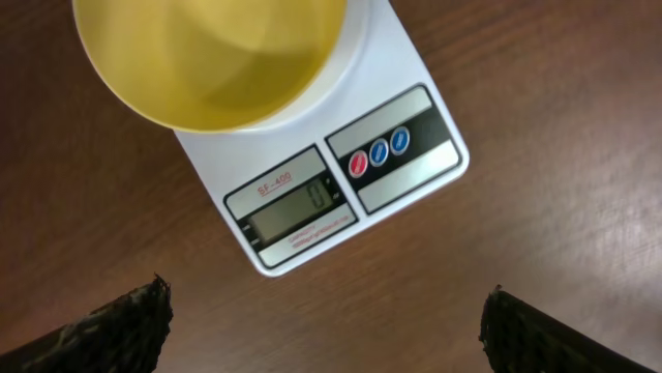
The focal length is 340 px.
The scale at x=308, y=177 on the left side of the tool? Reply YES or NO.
YES

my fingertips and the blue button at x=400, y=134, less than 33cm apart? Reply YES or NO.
YES

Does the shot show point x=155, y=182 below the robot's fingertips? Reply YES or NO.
NO

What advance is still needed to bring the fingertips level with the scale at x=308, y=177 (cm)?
11.7

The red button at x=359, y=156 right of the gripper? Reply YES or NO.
YES

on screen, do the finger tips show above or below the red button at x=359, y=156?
below

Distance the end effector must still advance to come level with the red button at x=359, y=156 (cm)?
12.1

